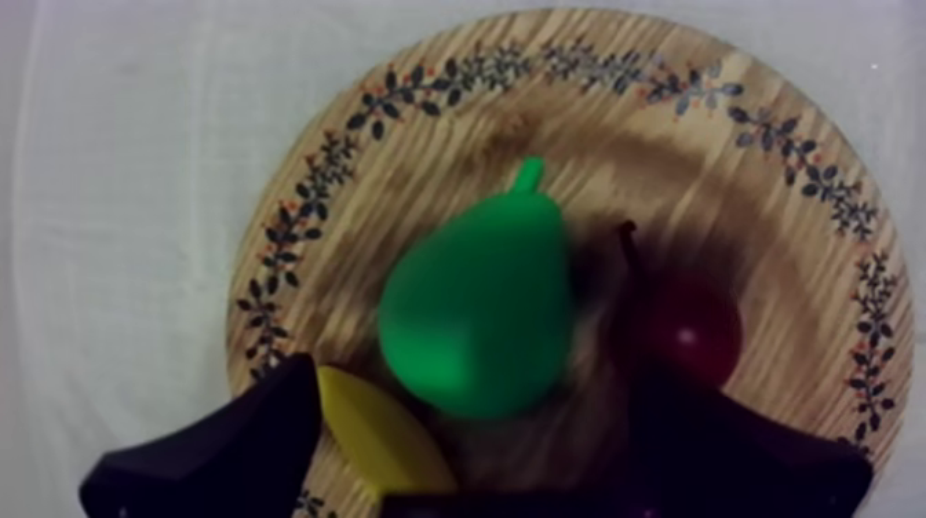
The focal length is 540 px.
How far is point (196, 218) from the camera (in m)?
0.254
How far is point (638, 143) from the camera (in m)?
0.201
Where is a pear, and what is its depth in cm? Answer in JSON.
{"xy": [477, 301], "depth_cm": 16.3}
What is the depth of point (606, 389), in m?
0.219
